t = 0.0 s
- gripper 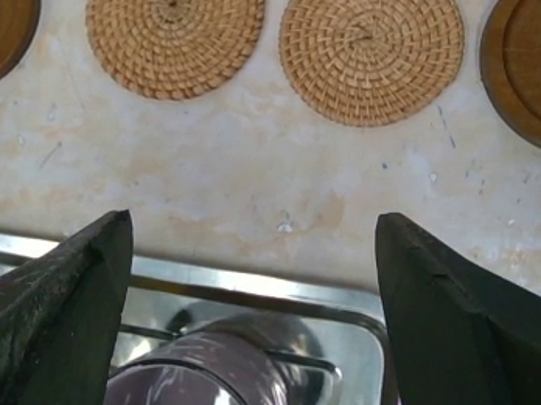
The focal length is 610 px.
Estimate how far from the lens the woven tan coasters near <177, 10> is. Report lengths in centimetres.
~34.2 cm
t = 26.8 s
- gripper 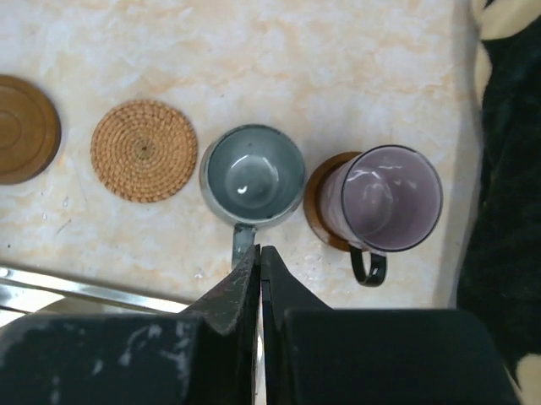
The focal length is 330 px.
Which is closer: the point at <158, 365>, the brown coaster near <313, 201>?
the point at <158, 365>
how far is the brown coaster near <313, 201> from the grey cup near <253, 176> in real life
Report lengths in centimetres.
~6.9 cm
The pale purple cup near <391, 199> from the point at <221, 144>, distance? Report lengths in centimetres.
~19.2 cm
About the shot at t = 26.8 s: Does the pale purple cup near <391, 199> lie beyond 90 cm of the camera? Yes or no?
no
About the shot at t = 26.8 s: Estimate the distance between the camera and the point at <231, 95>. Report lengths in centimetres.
~35.5 cm
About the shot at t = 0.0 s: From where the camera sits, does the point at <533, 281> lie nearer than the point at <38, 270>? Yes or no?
no
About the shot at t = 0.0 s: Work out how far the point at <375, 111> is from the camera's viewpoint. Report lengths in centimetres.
~32.5 cm
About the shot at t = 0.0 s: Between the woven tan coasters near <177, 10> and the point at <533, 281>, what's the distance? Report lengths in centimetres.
~24.3 cm
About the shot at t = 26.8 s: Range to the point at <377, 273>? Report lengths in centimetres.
~28.0 cm
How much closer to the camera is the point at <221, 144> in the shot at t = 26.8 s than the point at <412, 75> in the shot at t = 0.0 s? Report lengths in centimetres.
5.7 cm
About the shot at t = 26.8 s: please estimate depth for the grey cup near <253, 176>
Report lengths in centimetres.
~34.6 cm
